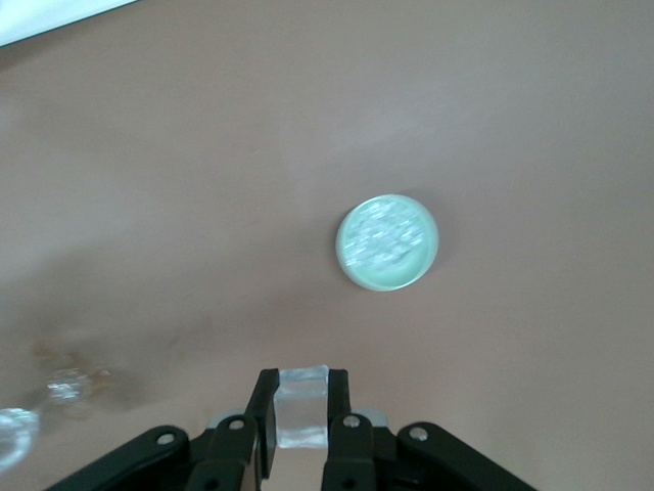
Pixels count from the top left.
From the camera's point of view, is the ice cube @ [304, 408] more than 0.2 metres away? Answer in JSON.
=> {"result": false}
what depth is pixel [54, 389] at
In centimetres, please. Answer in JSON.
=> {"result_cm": 67.2}
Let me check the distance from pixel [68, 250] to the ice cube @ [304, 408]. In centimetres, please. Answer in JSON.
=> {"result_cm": 63.3}
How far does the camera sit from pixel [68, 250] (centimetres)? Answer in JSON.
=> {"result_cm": 63.2}
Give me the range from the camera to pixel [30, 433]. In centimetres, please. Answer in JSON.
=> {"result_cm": 54.3}
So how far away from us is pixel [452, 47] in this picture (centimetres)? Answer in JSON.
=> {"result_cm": 56.4}
